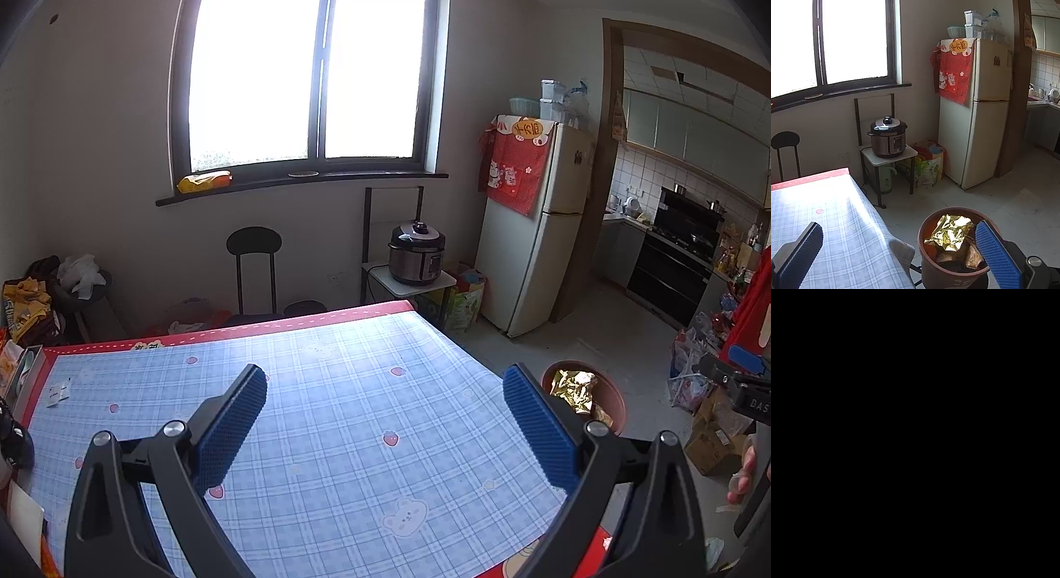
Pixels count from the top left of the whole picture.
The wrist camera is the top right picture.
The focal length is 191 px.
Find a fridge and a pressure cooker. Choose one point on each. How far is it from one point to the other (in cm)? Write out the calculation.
Fridge: at (976, 111), depth ≈ 133.7 cm
Pressure cooker: at (888, 139), depth ≈ 135.8 cm
Offset across the image ≈ 71.3 cm
Depth offset = 135.8 - 133.7 = 2.1 cm
Distance = sqrt(offset across the image^2 + depth offset^2) = sqrt(71.3^2 + 2.1^2) = 71.3 cm
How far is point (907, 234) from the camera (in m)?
1.359
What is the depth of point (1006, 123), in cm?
162.3
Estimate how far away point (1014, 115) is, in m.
1.563
